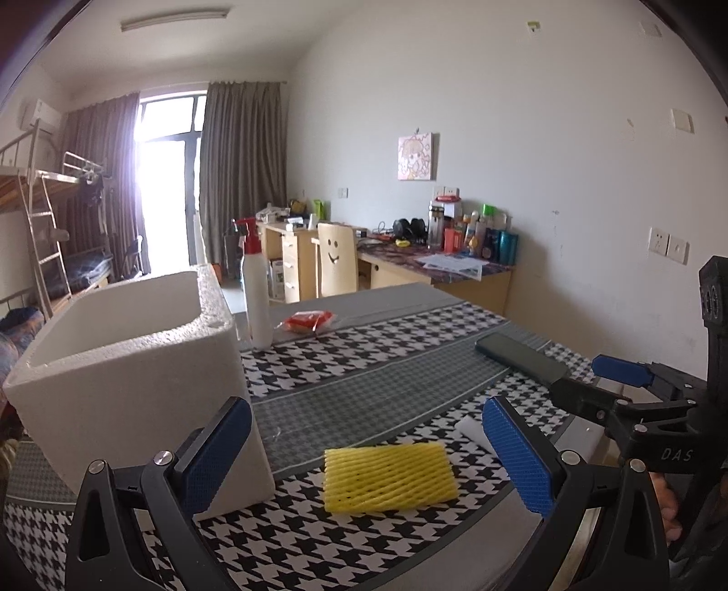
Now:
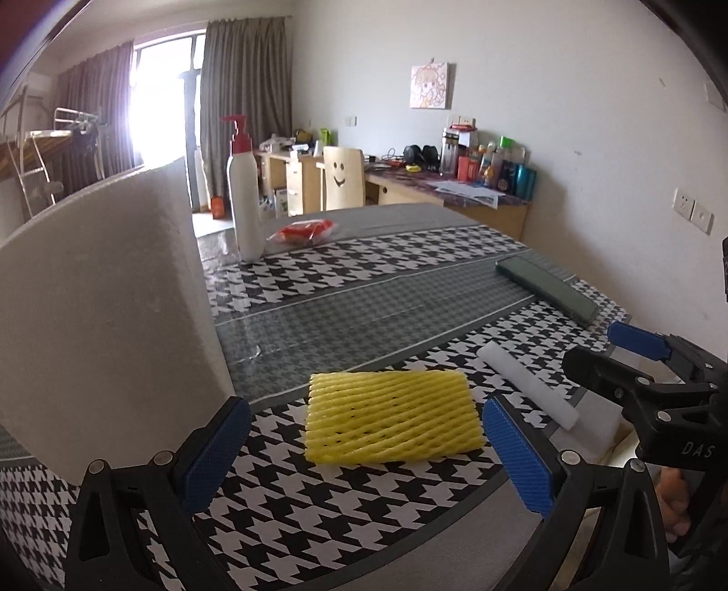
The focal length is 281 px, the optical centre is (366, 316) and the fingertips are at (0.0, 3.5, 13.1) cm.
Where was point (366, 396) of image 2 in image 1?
[367, 464]
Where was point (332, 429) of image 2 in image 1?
[343, 489]
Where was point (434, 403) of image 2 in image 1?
[419, 467]
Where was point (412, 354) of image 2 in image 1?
[403, 431]
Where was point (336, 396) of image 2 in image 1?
[345, 465]
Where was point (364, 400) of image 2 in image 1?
[366, 467]
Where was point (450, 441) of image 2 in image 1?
[432, 493]
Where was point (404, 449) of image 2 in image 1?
[398, 501]
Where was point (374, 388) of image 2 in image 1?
[373, 458]
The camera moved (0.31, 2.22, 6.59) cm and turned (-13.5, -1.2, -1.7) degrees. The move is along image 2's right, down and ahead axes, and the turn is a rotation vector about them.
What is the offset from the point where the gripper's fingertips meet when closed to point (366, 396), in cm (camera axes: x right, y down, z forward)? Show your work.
Same point in image 1: (367, 464)
Lens distortion: too large to triangulate
Depth by eye ≈ 17.6 cm
Right of the camera = (x - centre x) * depth / focal length = (366 - 366) * 17.6 / 281 = 0.0 cm
Down from the camera = (y - centre y) * depth / focal length = (396 - 316) * 17.6 / 281 = 5.0 cm
Offset = (right, down, depth) - fingertips = (0.0, 5.0, 17.6) - (0.0, 3.5, 13.1) = (0.0, 1.5, 4.5) cm
Would closing now pinch that exact spot? no
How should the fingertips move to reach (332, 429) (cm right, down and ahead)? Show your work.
Same point in image 1: (343, 489)
Lens distortion: too large to triangulate
Depth by eye ≈ 15.6 cm
Right of the camera ≈ -2.0 cm
Down from the camera ≈ 6.7 cm
Offset = (right, down, depth) - fingertips = (-2.0, 6.7, 15.6) - (0.0, 3.5, 13.1) = (-2.0, 3.2, 2.5) cm
Would closing now pinch that exact spot? no
